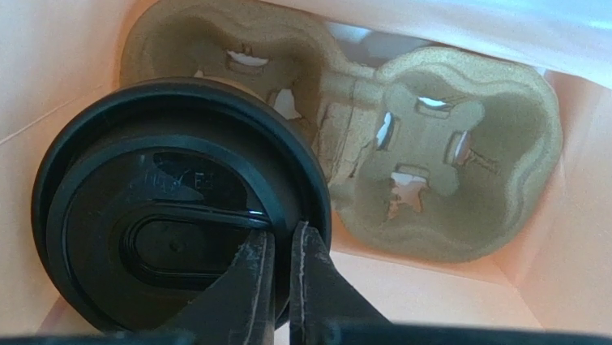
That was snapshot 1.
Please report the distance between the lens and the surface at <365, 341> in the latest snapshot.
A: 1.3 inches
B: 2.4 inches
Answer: A: 1.3 inches
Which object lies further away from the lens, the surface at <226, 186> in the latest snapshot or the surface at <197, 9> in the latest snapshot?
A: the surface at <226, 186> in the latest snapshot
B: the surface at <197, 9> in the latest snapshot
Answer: B: the surface at <197, 9> in the latest snapshot
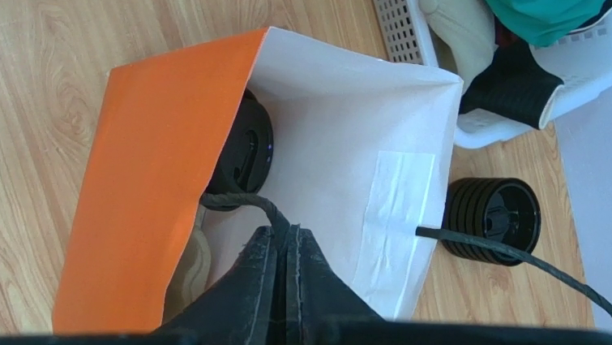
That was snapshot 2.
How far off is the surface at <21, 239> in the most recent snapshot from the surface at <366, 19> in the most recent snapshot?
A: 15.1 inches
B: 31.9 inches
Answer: A: 15.1 inches
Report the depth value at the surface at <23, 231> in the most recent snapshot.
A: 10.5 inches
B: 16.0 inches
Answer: B: 16.0 inches
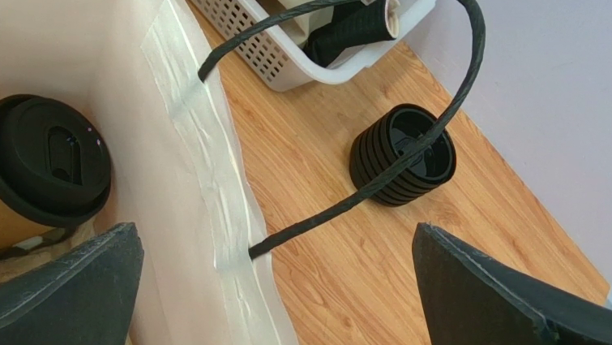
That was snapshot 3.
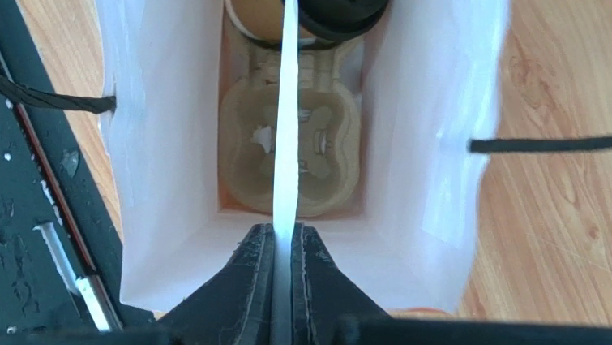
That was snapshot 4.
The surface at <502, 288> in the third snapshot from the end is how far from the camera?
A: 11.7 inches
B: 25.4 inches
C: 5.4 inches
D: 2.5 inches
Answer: B: 25.4 inches
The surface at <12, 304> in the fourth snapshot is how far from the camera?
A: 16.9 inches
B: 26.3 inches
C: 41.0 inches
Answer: A: 16.9 inches
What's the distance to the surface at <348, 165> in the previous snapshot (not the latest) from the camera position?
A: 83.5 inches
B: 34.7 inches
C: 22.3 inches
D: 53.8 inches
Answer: C: 22.3 inches
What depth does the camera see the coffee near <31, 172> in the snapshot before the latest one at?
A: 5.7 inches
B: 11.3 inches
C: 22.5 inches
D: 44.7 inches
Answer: B: 11.3 inches
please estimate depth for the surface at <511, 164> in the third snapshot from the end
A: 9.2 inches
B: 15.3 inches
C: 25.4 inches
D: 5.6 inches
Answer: C: 25.4 inches
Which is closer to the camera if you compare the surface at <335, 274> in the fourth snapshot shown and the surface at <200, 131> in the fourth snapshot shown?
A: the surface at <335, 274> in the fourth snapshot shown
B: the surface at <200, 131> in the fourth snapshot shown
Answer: A: the surface at <335, 274> in the fourth snapshot shown
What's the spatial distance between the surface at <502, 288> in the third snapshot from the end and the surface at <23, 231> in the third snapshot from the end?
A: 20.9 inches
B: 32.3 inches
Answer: A: 20.9 inches
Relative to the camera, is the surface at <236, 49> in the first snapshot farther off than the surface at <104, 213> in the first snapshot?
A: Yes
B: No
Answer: A: Yes
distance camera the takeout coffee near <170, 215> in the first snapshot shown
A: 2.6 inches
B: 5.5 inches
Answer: B: 5.5 inches
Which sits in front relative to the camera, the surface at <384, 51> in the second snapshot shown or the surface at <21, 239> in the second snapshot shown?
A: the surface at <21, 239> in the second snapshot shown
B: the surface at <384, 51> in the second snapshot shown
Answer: A: the surface at <21, 239> in the second snapshot shown
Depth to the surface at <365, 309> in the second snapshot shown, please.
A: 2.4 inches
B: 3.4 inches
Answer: B: 3.4 inches
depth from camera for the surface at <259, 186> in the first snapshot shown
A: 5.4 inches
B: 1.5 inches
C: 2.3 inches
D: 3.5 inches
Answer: A: 5.4 inches
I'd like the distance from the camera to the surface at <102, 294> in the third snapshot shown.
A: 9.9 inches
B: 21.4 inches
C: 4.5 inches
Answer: C: 4.5 inches
